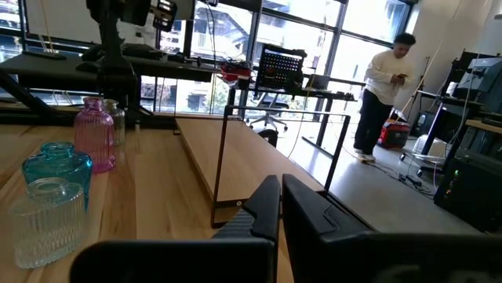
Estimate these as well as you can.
If the pink vase at (92, 120) were knocked straight sideways toward the closer of the photo's left and right edges, which edge would it head for, right or left?
=> Left.
If the gripper was sweeping leftward in the camera view to line up with the pink vase at (92, 120) and stopped now, which describes its error, stopped short or overshot?
=> Stopped short.
Measuring sideways from the blue vase at (60, 162), which edge of the frame, left or right, could a ruler reach only in the longest distance?
=> Right.
If this photo were printed on thin paper, held up to a light and viewed from the back, on which side would the blue vase at (60, 162) be: right or left?
=> Right.
